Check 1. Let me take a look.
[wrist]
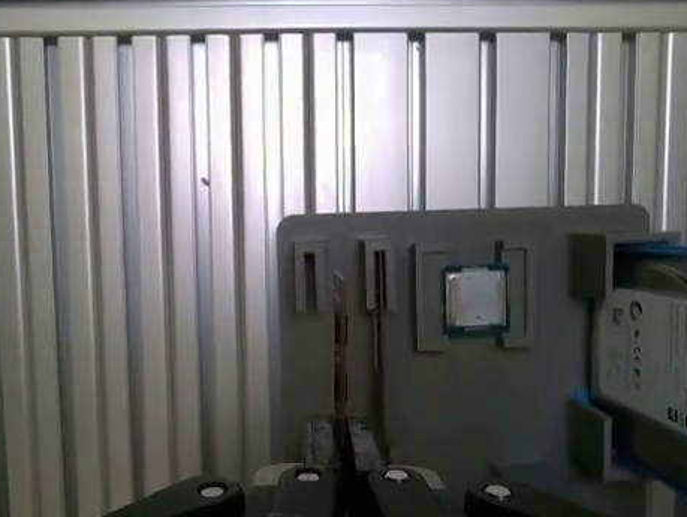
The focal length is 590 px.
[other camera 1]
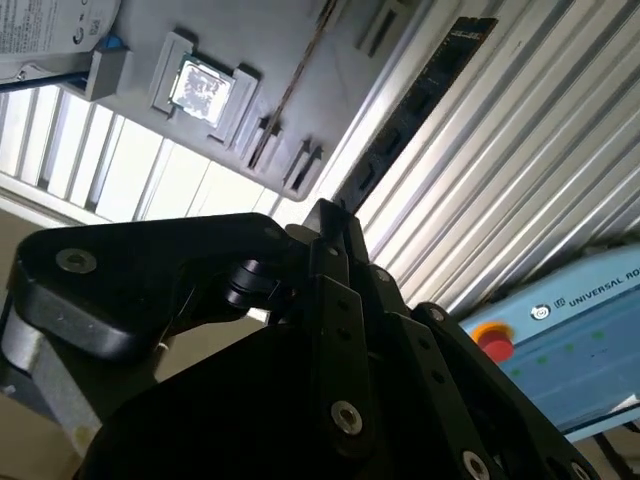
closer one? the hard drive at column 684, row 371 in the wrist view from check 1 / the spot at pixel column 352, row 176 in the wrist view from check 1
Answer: The hard drive at column 684, row 371 in the wrist view from check 1, it seems.
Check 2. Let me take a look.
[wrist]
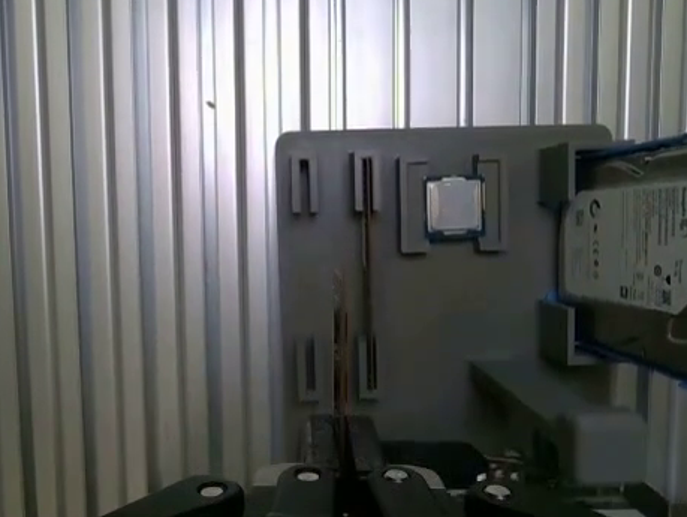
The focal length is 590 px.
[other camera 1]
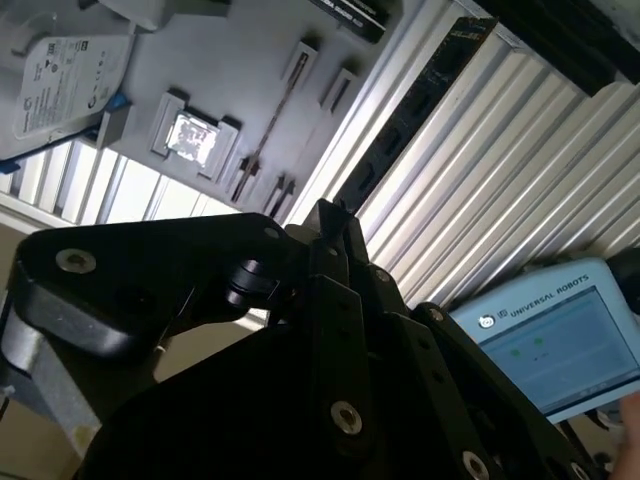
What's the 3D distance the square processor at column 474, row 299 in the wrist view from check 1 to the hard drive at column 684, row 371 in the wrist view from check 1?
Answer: ~9.8cm
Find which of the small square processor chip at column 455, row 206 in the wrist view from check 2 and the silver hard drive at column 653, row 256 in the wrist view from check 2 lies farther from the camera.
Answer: The small square processor chip is farther.
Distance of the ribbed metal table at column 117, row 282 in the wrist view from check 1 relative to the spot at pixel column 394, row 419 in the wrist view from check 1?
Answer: I'd say 16.9cm.
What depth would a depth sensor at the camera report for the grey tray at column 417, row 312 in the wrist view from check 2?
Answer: Roughly 36.2cm.
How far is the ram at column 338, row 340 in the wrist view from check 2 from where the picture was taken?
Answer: Depth: 35.6cm.
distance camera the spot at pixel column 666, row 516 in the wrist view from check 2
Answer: I'd estimate 26.1cm.
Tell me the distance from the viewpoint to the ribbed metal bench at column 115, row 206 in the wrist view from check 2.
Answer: 35.0cm from the camera.
